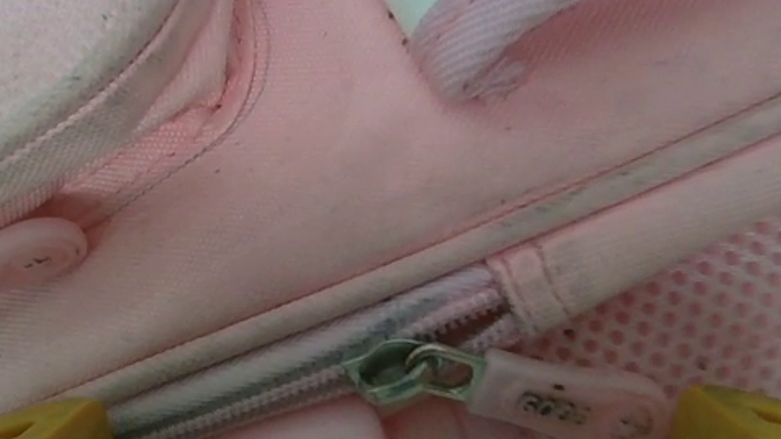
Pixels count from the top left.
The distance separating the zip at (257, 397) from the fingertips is 1.9 cm.
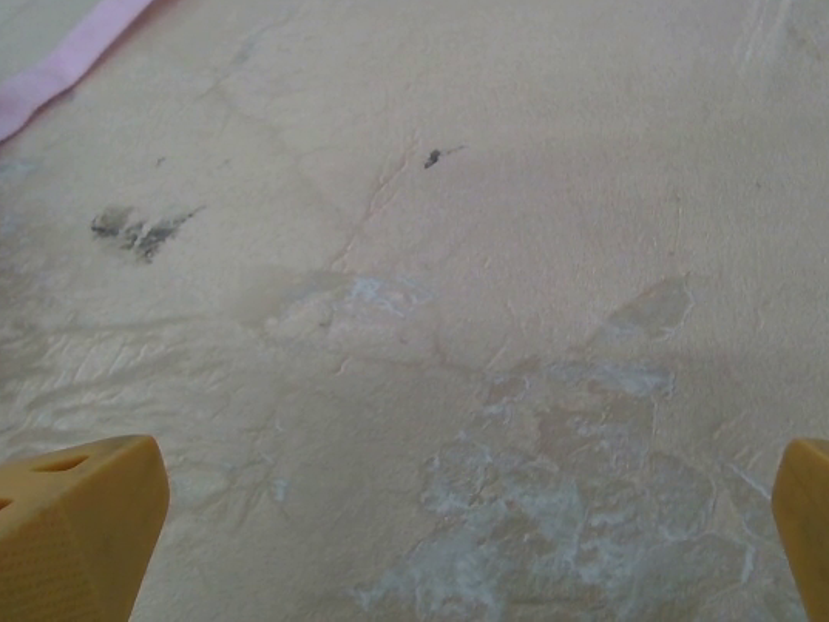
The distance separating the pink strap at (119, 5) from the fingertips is 27.4 cm.
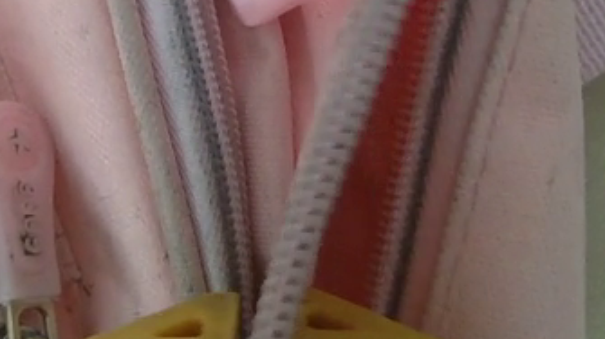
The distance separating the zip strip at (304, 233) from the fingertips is 3.0 cm.
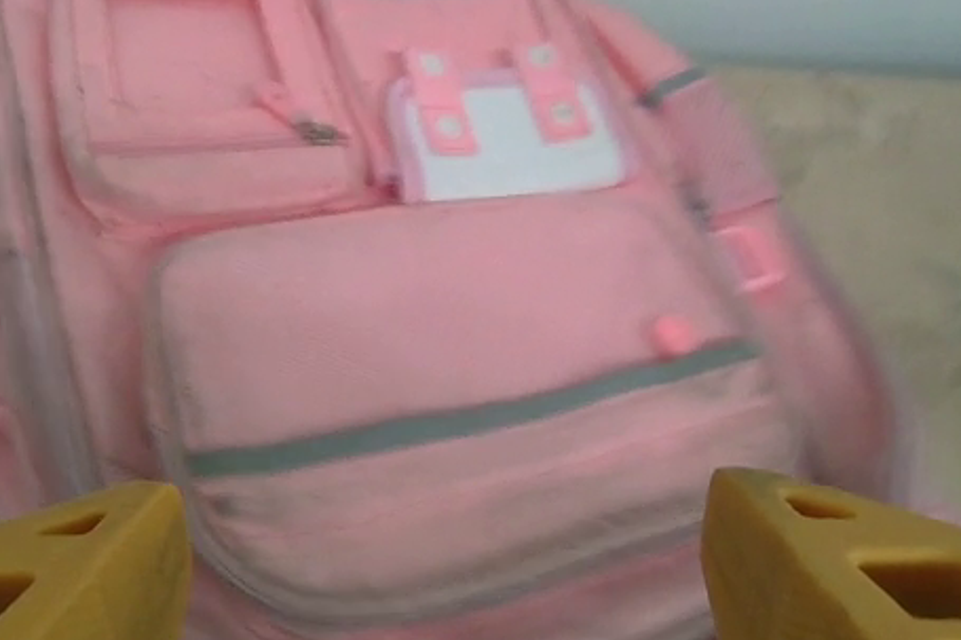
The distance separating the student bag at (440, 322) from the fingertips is 19.2 cm.
